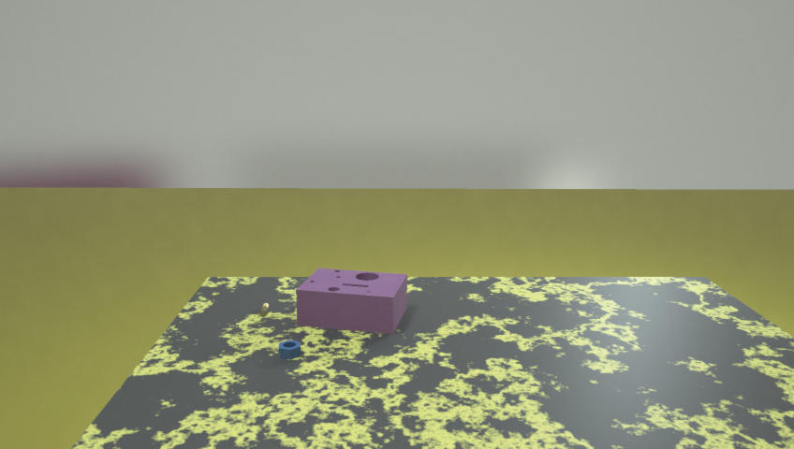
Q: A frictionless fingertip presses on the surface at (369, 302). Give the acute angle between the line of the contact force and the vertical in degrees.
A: approx. 90°
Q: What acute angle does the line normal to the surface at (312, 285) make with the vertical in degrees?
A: approx. 0°
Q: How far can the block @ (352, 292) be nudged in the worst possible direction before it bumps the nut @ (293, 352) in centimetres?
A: approx. 9.7 cm
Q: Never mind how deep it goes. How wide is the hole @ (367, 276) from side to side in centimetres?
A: approx. 4.3 cm
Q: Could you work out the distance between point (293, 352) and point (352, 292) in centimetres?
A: approx. 15.6 cm
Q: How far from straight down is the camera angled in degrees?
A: approx. 76°
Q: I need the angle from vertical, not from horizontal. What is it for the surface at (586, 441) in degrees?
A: approx. 90°
